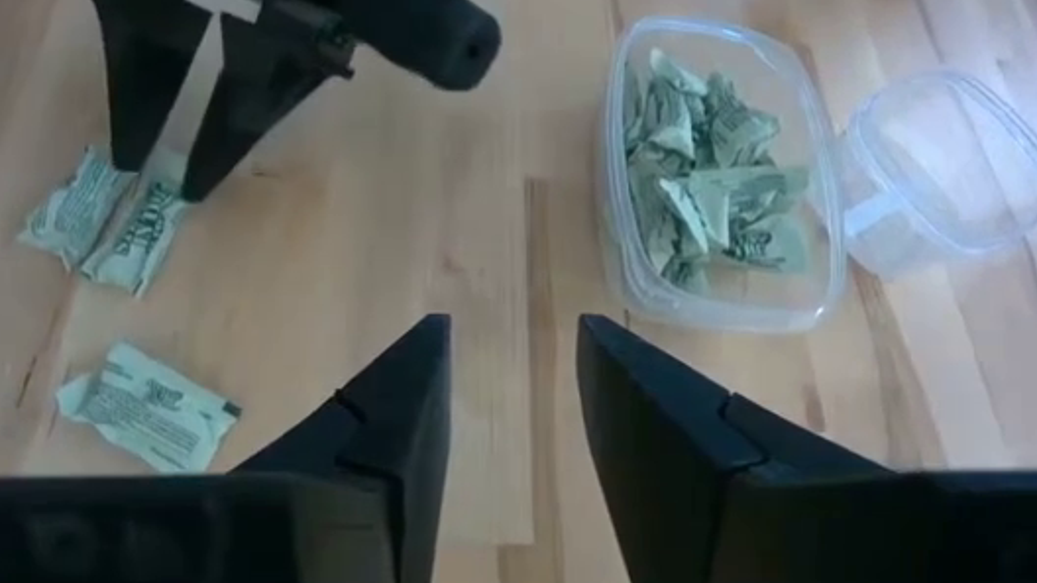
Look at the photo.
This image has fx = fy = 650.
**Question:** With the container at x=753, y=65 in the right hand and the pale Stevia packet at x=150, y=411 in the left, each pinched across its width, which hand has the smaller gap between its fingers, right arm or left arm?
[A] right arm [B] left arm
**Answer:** B

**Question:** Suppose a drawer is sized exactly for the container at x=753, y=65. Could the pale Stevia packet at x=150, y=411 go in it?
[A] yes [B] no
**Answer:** A

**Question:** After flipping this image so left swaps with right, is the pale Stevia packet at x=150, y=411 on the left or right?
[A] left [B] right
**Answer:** B

